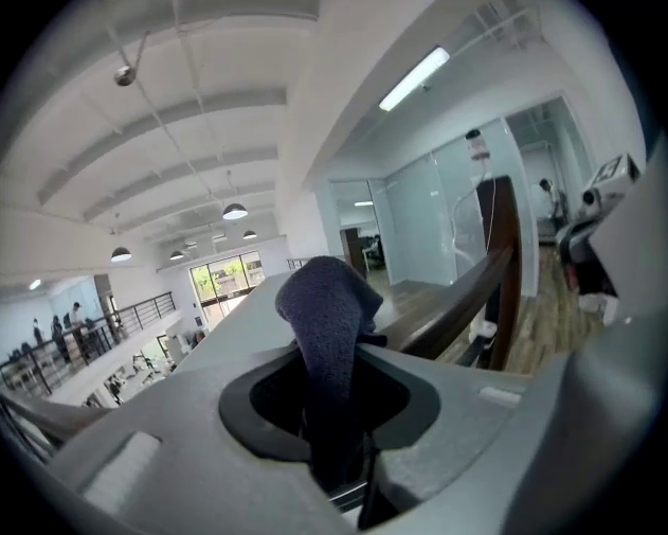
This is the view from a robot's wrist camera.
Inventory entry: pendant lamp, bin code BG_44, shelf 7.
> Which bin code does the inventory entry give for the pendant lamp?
The bin code given for the pendant lamp is BG_44.
> what is distance between the dark blue cloth near 326,314 and the surface at 400,278
Round it.
Estimated: 3.8 metres.
> Please tell me the depth of the surface at 253,257 as seen from the camera. Round it.
Around 5.4 metres.
> What distance is the dark blue cloth near 326,314 from the camera at? Round it.
Depth: 0.1 metres.
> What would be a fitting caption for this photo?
A fisheye view from a gripper on an upper floor of a bright, white-walled workspace.
> For the surface at 247,223 and the surface at 275,135, whose distance to the camera is larger?
Farther: the surface at 247,223
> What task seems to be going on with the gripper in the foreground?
The gripper seems to be holding up a dark cloth, perhaps to move it or wipe something.
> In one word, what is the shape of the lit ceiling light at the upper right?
Rectangular
